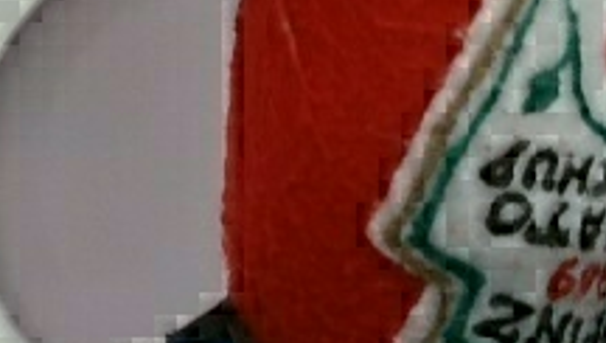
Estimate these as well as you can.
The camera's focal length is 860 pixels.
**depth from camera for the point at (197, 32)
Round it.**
approx. 42 centimetres

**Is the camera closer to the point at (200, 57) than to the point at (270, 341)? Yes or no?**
no

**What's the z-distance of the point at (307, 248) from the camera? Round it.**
approx. 13 centimetres

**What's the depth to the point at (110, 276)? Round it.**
approx. 42 centimetres

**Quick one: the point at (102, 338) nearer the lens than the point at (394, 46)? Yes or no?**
no

